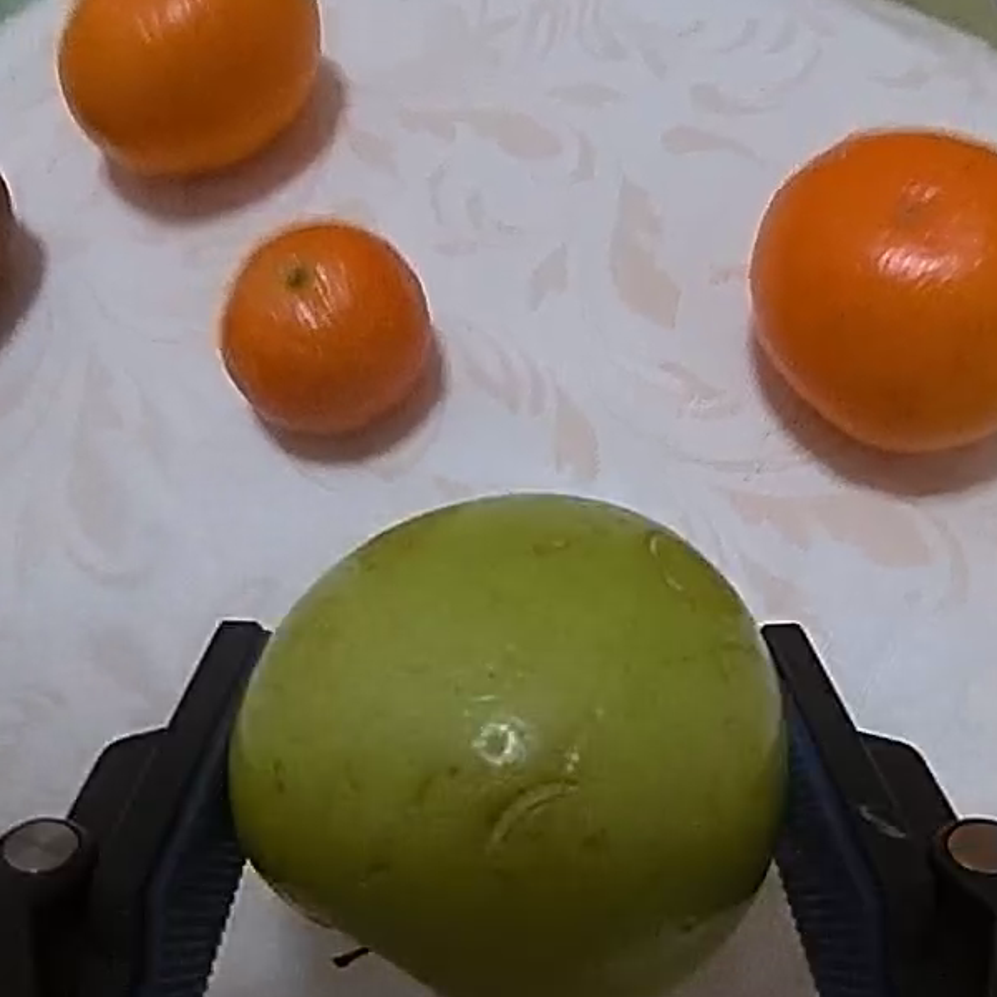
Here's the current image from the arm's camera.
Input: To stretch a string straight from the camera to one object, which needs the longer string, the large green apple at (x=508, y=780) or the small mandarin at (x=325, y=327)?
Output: the small mandarin
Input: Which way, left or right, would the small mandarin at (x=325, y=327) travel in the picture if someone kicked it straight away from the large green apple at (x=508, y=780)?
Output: left
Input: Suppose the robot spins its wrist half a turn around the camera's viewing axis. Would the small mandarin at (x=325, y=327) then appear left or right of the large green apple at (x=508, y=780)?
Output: right
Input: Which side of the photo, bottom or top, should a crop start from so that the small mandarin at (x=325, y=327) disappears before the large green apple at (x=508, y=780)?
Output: top
